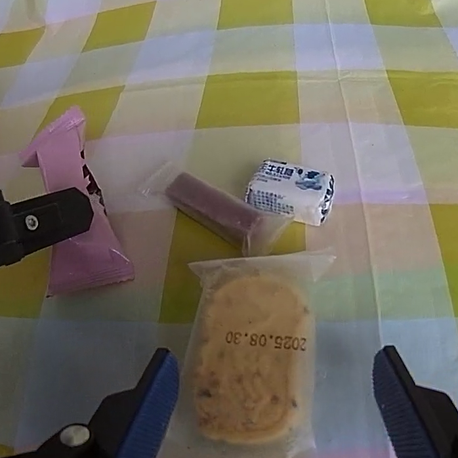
> Suppose the image is rotated 180 degrees. Which of the cookie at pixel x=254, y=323 or the white candy at pixel x=298, y=192 would end up nearer the bottom edge? Answer in JSON.
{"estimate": "the white candy"}
> With image rows numbered from the top starting at zero, is the row number of the cookie smaller than that of the white candy at pixel x=298, y=192? Answer in JSON.
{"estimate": "no"}
